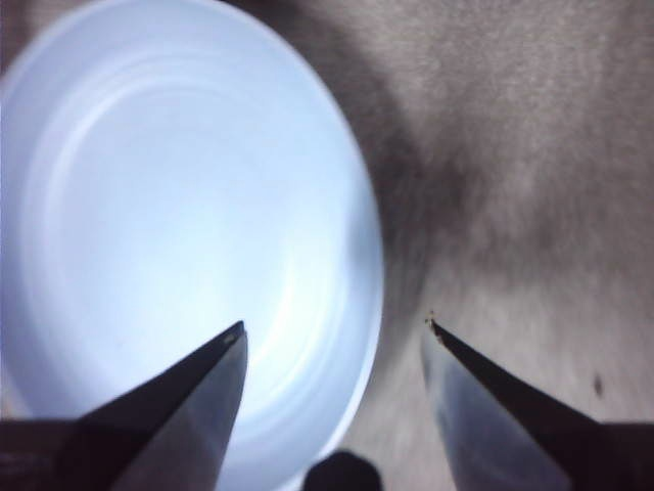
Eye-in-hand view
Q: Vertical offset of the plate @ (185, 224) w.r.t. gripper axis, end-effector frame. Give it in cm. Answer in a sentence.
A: In the gripper frame, the vertical correction needed to align with the plate @ (185, 224) is 0.8 centimeters up.
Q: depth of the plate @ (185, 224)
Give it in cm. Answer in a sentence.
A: The depth at the plate @ (185, 224) is 19.8 centimeters.
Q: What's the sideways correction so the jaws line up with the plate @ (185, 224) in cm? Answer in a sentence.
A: Taken left-right from the claw, the plate @ (185, 224) is located 6.5 centimeters left.
